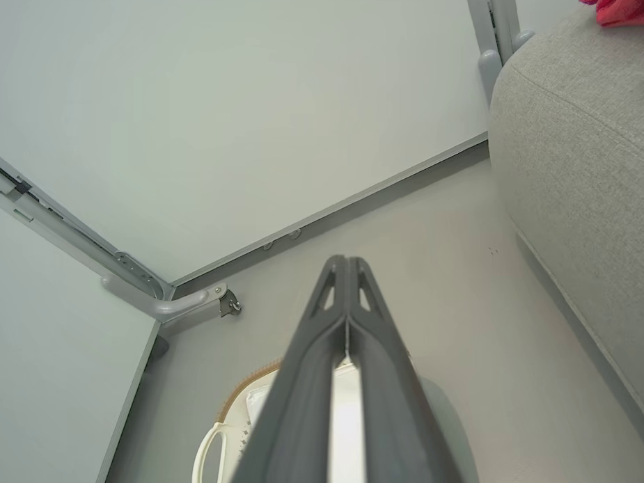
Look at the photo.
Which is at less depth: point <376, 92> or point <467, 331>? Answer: point <467, 331>
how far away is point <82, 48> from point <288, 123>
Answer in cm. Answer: 38.2
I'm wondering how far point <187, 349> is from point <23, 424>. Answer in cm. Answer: 35.8
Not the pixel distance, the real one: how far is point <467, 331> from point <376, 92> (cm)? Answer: 46.6
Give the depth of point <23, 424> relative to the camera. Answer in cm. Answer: 56.1
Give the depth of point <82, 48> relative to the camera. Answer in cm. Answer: 59.4
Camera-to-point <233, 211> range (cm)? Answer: 83.0
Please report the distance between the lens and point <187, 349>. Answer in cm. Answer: 88.4
